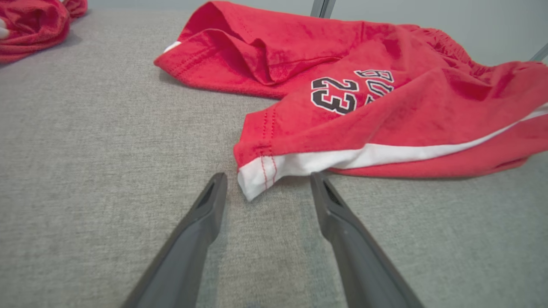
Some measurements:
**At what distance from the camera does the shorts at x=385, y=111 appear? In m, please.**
0.130 m

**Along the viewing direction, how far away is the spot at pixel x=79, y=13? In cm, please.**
23.9 cm

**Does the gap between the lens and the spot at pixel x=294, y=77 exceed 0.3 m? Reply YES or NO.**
NO

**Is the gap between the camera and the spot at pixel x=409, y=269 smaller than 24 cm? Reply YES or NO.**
YES

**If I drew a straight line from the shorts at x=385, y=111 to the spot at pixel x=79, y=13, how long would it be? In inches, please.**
13.5 in

